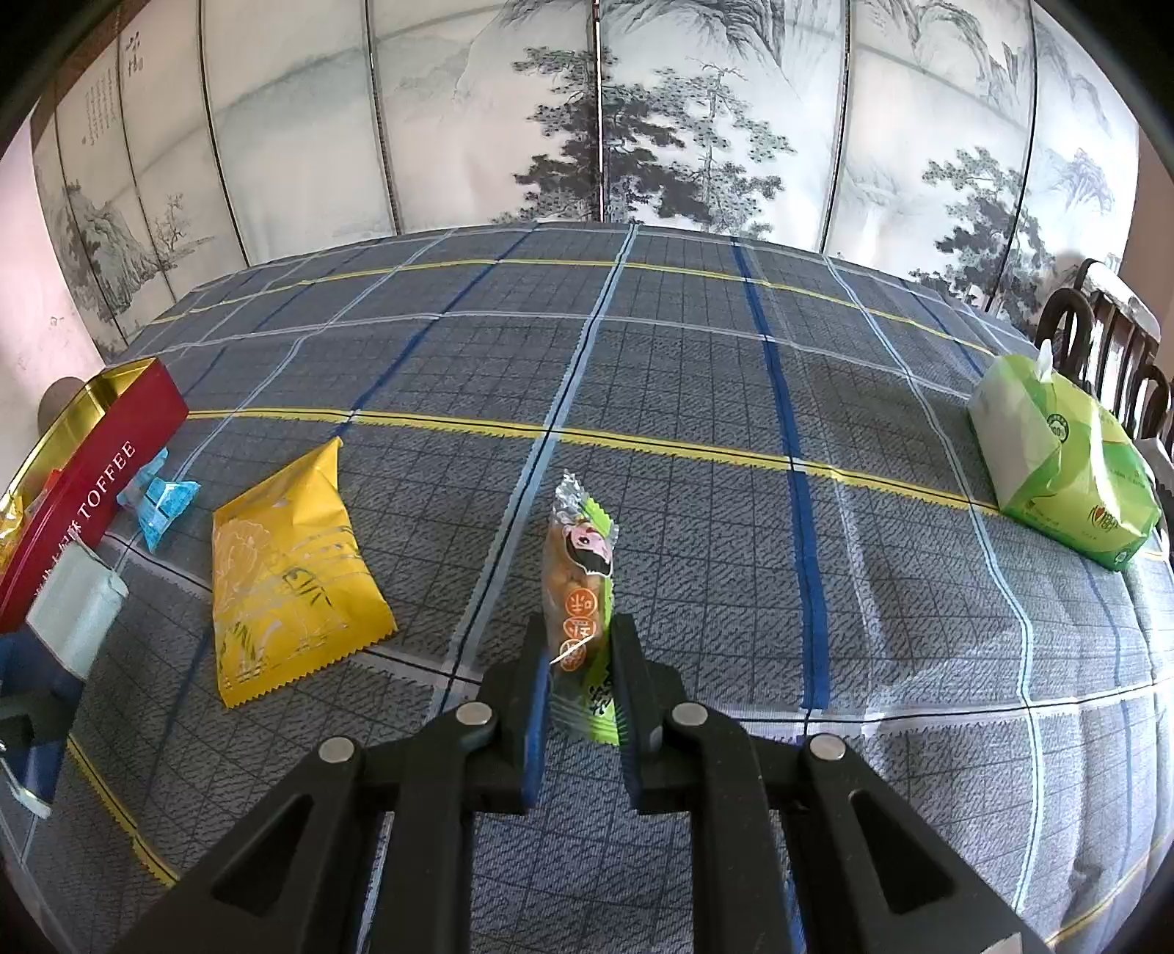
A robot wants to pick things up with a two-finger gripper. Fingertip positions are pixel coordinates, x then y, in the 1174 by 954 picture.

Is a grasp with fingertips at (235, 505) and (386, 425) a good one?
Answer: No

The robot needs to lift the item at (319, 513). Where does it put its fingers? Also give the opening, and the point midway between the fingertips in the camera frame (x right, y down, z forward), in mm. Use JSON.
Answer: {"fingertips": [[203, 600], [379, 514]], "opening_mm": 85, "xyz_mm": [-110, 19, 142]}

